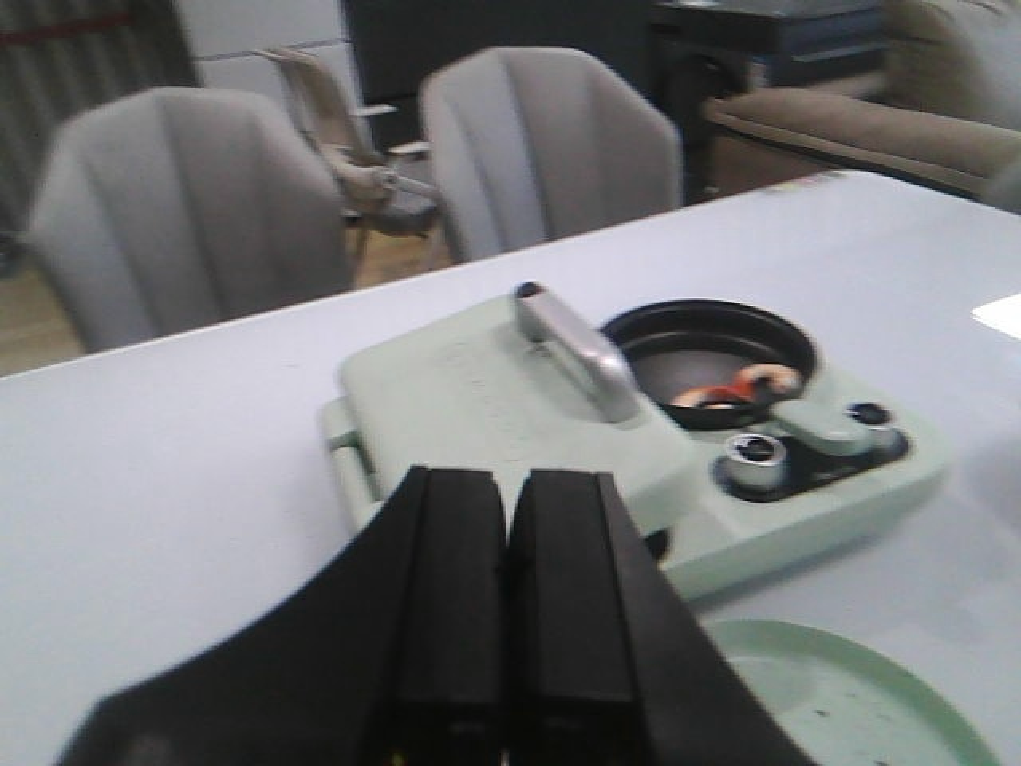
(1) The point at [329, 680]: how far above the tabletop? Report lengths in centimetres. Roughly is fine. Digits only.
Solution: 32
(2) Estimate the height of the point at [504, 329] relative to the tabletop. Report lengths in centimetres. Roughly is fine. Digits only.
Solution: 12
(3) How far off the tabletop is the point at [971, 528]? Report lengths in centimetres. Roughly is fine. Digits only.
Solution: 0
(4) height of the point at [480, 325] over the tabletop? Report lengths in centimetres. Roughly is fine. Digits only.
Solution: 12
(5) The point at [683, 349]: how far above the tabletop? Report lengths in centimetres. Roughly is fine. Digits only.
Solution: 5
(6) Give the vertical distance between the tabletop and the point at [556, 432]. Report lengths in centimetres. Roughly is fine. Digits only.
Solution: 12
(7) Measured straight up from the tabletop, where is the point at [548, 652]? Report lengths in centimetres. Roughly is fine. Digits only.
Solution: 31
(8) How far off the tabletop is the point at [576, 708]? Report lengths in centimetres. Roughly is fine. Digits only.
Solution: 31
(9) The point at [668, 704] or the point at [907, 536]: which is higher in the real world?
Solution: point at [668, 704]
